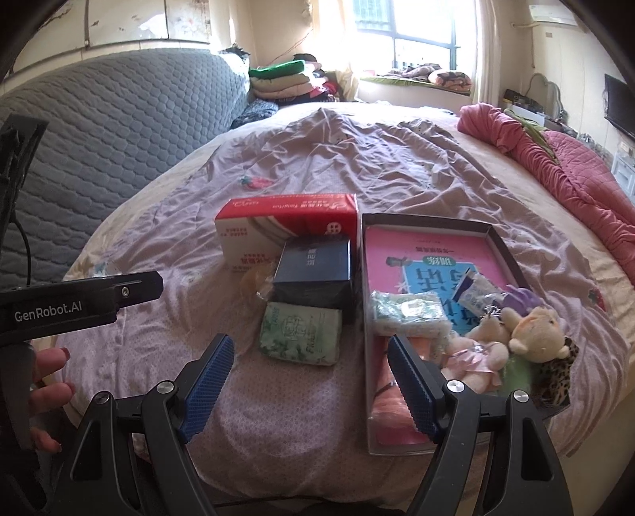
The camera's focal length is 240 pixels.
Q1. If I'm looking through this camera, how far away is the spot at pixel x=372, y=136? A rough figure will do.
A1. It's roughly 726 mm from the lens.

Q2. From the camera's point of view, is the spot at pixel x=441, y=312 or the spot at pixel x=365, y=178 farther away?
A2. The spot at pixel x=365, y=178 sits farther back.

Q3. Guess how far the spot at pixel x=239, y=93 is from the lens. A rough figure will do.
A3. Close to 1192 mm.

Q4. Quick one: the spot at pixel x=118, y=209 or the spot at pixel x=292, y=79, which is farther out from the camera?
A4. The spot at pixel x=292, y=79 is the more distant one.

